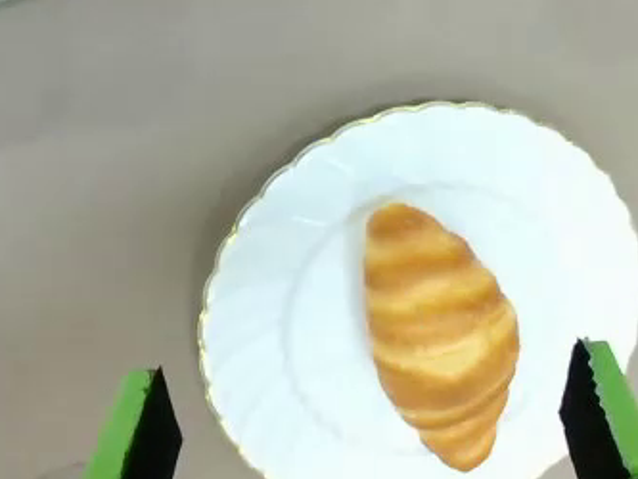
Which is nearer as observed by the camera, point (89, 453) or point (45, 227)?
point (45, 227)

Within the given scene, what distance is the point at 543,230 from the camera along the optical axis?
323 millimetres

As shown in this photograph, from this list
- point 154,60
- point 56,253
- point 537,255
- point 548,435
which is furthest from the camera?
point 548,435

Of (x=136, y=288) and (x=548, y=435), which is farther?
(x=548, y=435)

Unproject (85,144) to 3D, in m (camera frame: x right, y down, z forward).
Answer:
(-0.104, -0.041, 0.295)

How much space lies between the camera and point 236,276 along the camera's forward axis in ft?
1.011

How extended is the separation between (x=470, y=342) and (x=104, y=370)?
17.5 cm

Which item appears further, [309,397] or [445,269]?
[309,397]

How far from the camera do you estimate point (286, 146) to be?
1.006 feet

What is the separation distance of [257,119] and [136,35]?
0.065 meters

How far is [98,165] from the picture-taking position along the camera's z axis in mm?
298

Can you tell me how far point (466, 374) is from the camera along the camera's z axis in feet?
0.976

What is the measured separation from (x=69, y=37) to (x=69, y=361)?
0.155 m

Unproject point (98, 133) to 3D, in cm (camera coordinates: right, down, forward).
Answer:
(-9.7, -4.6, 29.4)

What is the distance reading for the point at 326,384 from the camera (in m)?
0.336

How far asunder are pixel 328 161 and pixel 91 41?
0.382ft

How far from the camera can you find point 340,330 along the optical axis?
0.328m

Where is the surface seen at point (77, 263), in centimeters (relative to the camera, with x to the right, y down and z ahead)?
(-11.2, 1.2, 31.1)

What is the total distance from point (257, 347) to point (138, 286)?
62 millimetres

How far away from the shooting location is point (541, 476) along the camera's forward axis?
0.387 metres

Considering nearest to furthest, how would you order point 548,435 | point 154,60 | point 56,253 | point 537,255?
point 154,60, point 56,253, point 537,255, point 548,435

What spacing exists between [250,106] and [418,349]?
0.129 meters

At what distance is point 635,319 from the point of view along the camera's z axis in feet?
1.122
